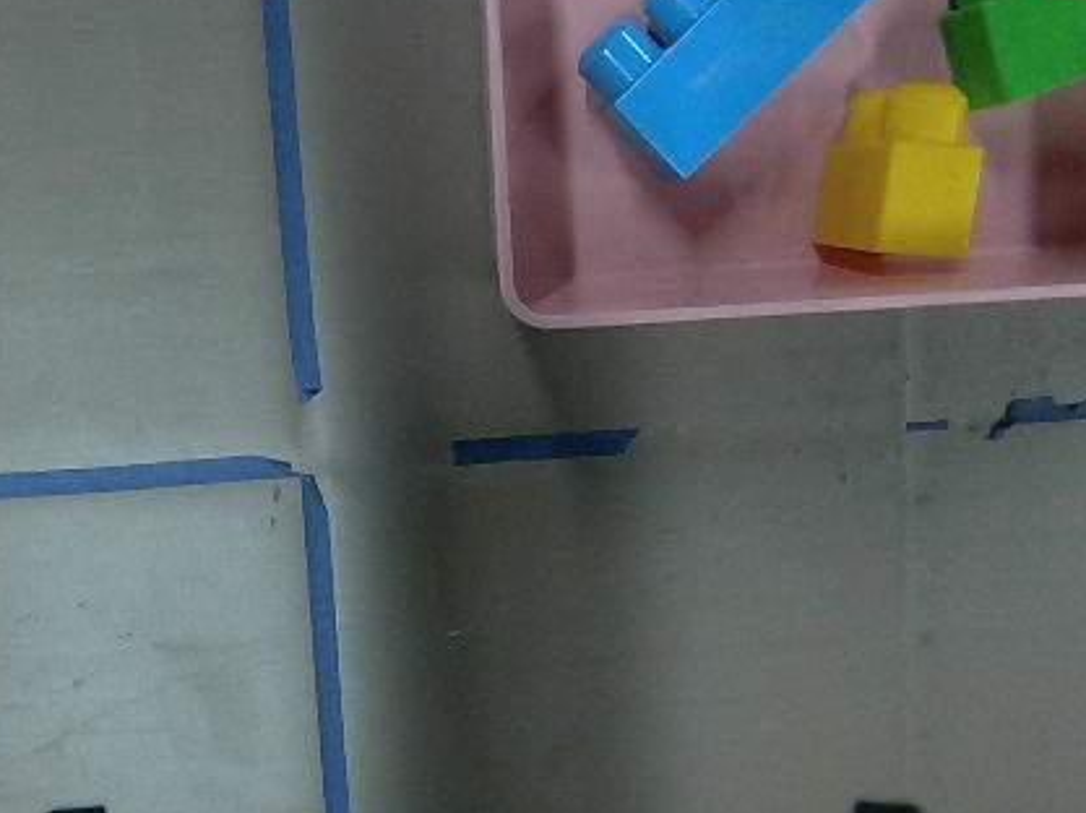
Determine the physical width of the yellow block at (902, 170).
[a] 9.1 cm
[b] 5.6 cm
b
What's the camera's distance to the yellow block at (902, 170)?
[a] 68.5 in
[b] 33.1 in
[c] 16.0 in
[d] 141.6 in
c
